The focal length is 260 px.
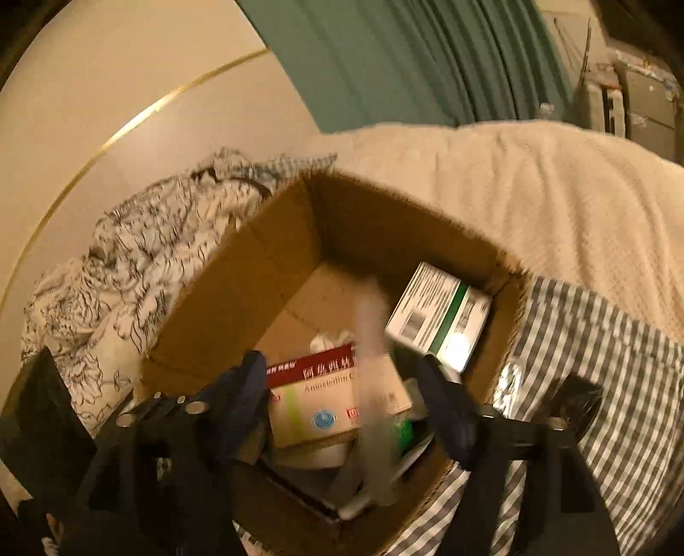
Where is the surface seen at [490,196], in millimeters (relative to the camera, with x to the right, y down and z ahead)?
(242, -146, 361)

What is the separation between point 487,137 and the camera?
42.9cm

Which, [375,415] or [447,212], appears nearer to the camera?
[375,415]

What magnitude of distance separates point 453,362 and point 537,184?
0.334 metres

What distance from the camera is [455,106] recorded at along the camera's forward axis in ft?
5.415

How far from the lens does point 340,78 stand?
96.3 centimetres

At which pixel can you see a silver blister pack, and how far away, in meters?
(513,385), 0.212 meters

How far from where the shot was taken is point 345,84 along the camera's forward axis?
99.2cm

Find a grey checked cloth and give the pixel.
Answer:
[628, 399]

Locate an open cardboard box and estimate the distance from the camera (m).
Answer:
(240, 300), 0.248 m

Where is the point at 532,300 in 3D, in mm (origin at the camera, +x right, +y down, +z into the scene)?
(225, 17, 252)

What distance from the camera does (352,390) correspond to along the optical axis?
0.181 meters

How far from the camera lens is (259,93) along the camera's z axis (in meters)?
0.753

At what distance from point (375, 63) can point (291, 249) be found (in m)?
1.441

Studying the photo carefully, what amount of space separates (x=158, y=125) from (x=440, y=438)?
97.6 cm

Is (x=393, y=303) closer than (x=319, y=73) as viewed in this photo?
Yes

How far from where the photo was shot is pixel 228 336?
0.835 feet

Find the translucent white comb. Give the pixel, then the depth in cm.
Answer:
[372, 385], 18.1 cm

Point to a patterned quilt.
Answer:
[107,278]

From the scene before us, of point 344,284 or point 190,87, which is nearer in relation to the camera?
point 344,284

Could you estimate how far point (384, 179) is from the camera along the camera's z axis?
0.515 m
